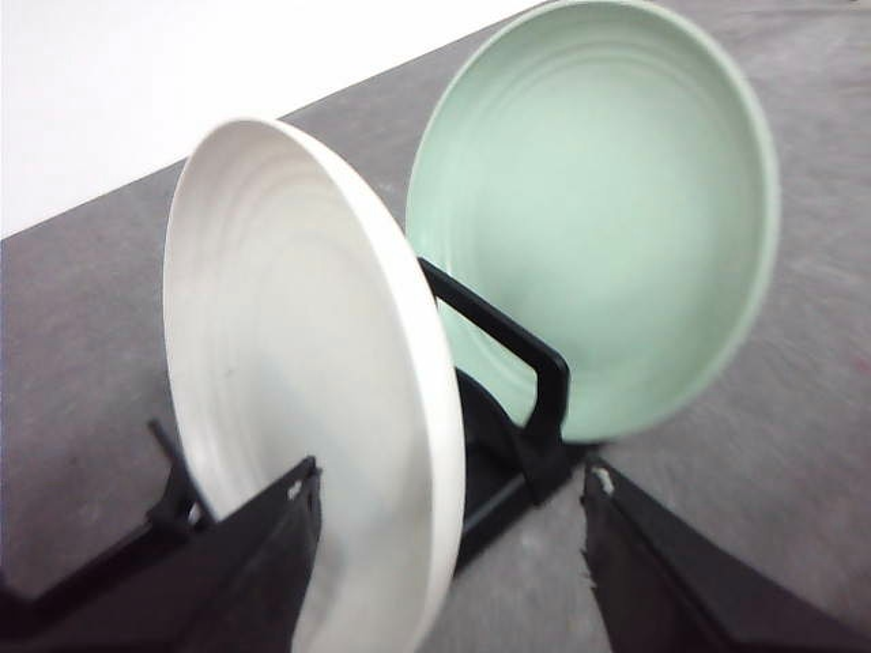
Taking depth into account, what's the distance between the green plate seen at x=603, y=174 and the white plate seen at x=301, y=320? Straight line: 15.7 centimetres.
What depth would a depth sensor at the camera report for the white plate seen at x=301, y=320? About 25.6 centimetres from the camera.
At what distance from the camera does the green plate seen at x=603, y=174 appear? Around 29.6 centimetres.
